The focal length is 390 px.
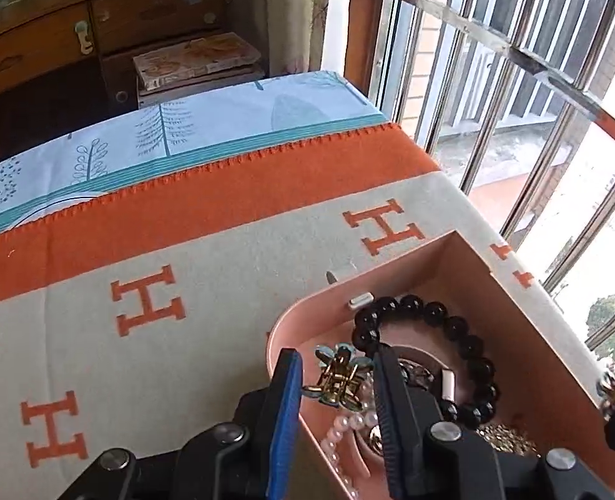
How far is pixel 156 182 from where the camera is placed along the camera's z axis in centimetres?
29.9

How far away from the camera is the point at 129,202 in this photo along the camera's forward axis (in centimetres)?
28.4

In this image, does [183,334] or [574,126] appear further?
[574,126]

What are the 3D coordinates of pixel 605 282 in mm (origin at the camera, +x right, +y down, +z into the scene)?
(426, 46, 430)

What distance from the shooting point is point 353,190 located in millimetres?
299

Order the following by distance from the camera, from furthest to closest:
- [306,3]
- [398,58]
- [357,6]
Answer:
[398,58], [357,6], [306,3]

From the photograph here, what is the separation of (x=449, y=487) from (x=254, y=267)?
0.203m

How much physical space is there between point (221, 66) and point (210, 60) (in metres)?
0.041

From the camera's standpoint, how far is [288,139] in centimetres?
34.2

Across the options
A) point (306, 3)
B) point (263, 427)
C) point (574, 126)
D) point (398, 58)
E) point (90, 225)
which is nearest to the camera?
point (263, 427)

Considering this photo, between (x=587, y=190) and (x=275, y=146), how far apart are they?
0.432m

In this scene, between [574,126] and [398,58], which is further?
[398,58]

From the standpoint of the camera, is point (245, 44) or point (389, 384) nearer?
point (389, 384)

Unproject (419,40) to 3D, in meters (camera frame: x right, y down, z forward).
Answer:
(0.226, -0.442, 0.701)

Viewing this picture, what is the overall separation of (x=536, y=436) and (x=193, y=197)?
291 millimetres

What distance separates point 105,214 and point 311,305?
193 millimetres

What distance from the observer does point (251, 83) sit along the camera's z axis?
1.366 ft

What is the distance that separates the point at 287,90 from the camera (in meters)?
0.407

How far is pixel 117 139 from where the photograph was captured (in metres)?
0.344

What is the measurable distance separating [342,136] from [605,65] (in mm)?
355

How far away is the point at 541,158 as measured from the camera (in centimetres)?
48.5

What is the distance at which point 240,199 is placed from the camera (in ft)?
0.946

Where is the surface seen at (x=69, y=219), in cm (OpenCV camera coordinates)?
(-19.6, -2.6, 27.2)
